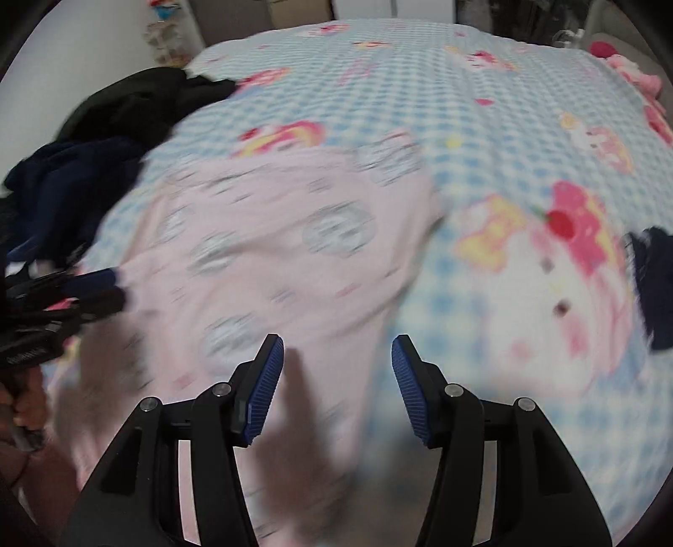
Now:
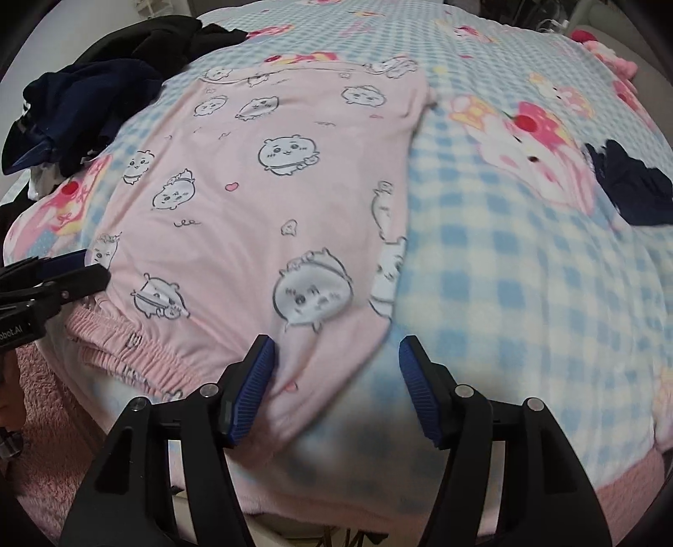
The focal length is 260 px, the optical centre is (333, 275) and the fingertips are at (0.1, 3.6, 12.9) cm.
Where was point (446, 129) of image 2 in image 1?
[450, 275]
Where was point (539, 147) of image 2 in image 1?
[572, 275]
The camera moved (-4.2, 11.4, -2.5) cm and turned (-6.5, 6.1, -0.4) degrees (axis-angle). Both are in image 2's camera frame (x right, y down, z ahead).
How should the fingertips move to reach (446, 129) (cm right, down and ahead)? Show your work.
Same point in image 1: (450, 275)
Lens distortion: too large to triangulate
Depth ~ 18.1 cm
Right of the camera ~ 9.6 cm
Down from the camera ~ -12.4 cm
Offset = (right, down, depth) - fingertips = (9.6, -12.4, 18.1) - (0.1, 3.6, 12.9) = (9.5, -16.0, 5.2) cm
Is that point where the fingertips would close? no
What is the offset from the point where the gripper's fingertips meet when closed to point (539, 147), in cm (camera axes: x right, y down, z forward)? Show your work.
Same point in image 1: (572, 275)
Lens distortion: too large to triangulate
Depth ~ 17.5 cm
Right of the camera ~ 20.7 cm
Down from the camera ~ -12.9 cm
Offset = (right, down, depth) - fingertips = (20.7, -12.9, 17.5) - (0.1, 3.6, 12.9) = (20.6, -16.5, 4.6) cm
Is that point where the fingertips would close? no
